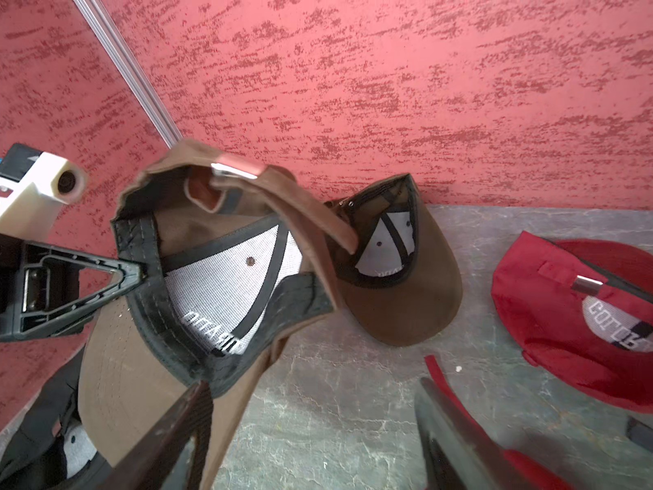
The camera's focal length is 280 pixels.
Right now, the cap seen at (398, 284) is 32.0cm from the gripper tips.
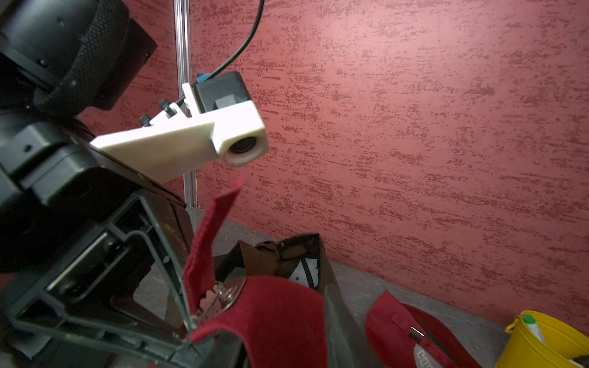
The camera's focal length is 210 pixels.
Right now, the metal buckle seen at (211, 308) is 3.5cm from the gripper tips.
